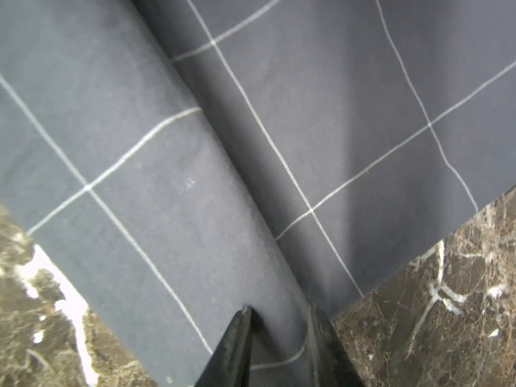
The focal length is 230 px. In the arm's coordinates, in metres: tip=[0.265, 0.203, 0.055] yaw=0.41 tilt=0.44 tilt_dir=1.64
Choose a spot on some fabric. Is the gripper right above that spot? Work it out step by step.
Fabric: pixel (383, 98)
Spot straight below the gripper: (278, 317)
Error right in the image ≈ 0.060 m
Error up in the image ≈ 0.093 m
Image right, in the arm's axes = (cos(yaw), sin(yaw)) = (cos(0.41), sin(0.41)) = (0.917, 0.399)
Image up, in the arm's axes = (-sin(yaw), cos(yaw)) = (-0.399, 0.917)
Move = error right × image right + error up × image up = 0.060 × (0.917, 0.399) + 0.093 × (-0.399, 0.917) = (0.018, 0.109) m
New position = tip + move = (0.265, 0.203) + (0.018, 0.109) = (0.283, 0.312) m
Length of the move = √(0.018² + 0.109²) = 0.110 m
Lined up (within 0.02 m)? 0.110 ≥ 0.02, so no
